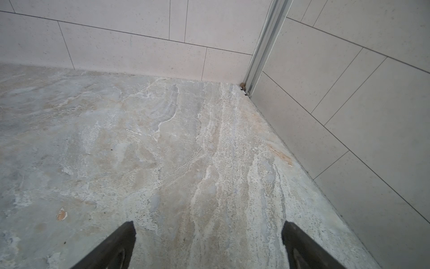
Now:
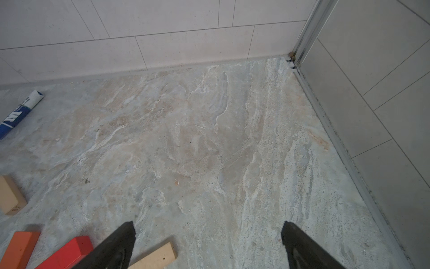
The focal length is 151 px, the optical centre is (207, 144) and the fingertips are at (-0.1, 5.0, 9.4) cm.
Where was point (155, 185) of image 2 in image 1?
[4, 223]
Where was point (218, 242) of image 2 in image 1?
out of view
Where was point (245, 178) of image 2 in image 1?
[195, 201]
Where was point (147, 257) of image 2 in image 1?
out of view
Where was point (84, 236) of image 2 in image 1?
out of view
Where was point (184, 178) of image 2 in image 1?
[81, 206]
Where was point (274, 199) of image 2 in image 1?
[239, 232]
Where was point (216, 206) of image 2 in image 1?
[138, 257]
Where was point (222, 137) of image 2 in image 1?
[164, 146]
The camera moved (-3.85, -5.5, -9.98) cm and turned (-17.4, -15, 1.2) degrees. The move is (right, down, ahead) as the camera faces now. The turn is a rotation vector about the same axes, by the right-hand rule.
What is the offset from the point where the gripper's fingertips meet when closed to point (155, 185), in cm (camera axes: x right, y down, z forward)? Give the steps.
Match in image 1: (4, 223)
Lens distortion: small
Corrected for the turn = (4, 223) rotated by (17.4, 15, -1.2) degrees = (99, 163)
Disparity in x = 99 - 155 = -56 px
Pixels from centre = 99 - 207 = -108 px
Depth = (focal length * move right - pixels from centre * move ahead) / disparity = (151 * (-3.85) - (-108) * (-9.98)) / (-56) = (-581.35 - 1077.84) / (-56) = -1659.19 / (-56) = 29.6 cm
Right of the camera ≈ -10.2 cm
Down from the camera ≈ 7.4 cm
Offset = (right, down, depth) - fingertips = (-10.2, 7.4, 29.6) - (-0.1, 5.0, 9.4) = (-10.1, 2.4, 20.2) cm
Between the fingers? no
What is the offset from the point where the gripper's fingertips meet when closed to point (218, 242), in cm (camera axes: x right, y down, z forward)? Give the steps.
Match in image 1: out of view, so can't triangulate
Depth ≈ 25.1 cm
Right of the camera ≈ 1.9 cm
Down from the camera ≈ 15.1 cm
Offset = (right, down, depth) - fingertips = (1.9, 15.1, 25.1) - (-0.1, 5.0, 9.4) = (2.0, 10.1, 15.7) cm
Between the fingers? no
